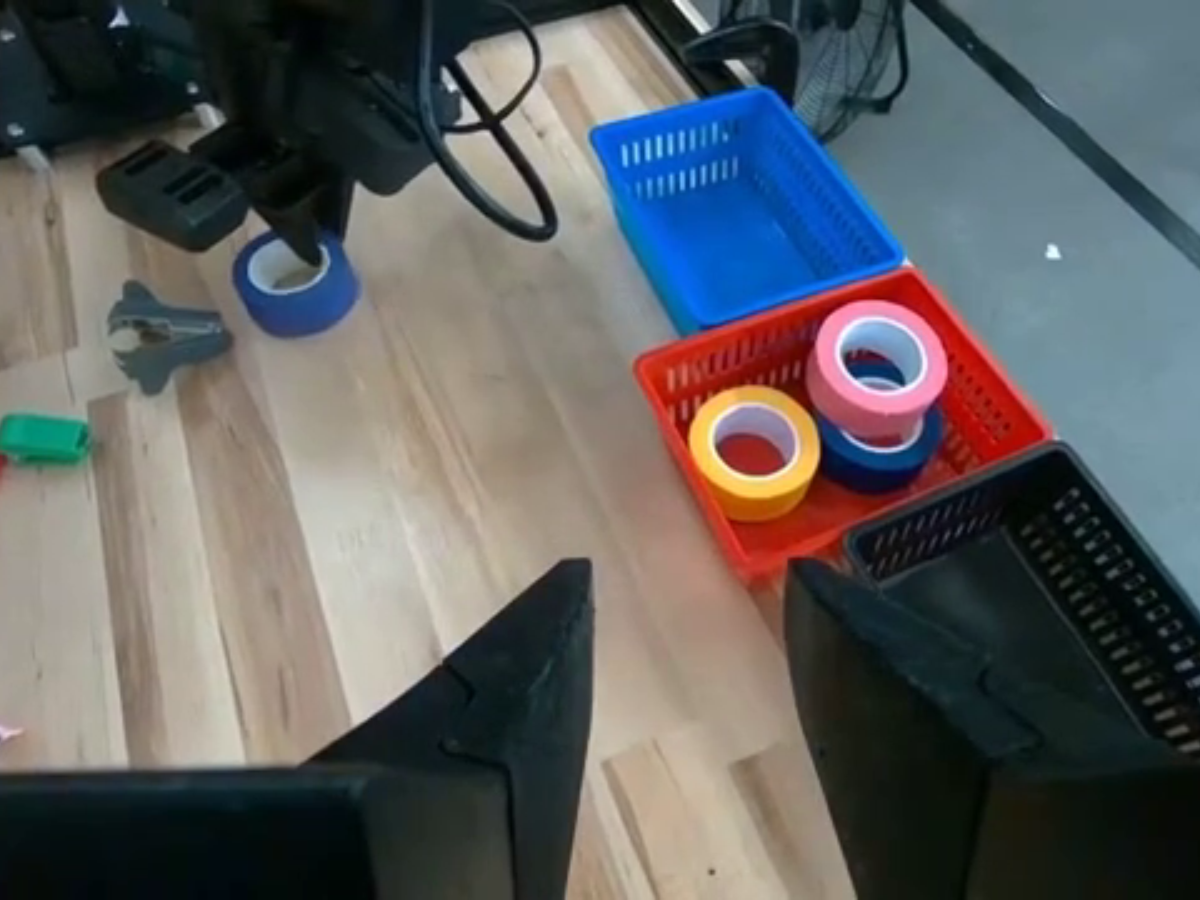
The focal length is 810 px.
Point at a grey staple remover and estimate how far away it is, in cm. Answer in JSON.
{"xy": [166, 331], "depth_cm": 42.6}
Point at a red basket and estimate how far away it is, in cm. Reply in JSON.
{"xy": [683, 376], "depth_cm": 38.1}
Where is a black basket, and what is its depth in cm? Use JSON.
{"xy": [1108, 601], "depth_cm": 33.5}
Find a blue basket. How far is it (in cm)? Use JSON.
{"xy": [733, 176], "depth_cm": 50.1}
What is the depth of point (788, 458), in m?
0.385
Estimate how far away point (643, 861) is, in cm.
31.1
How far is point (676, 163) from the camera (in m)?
0.479
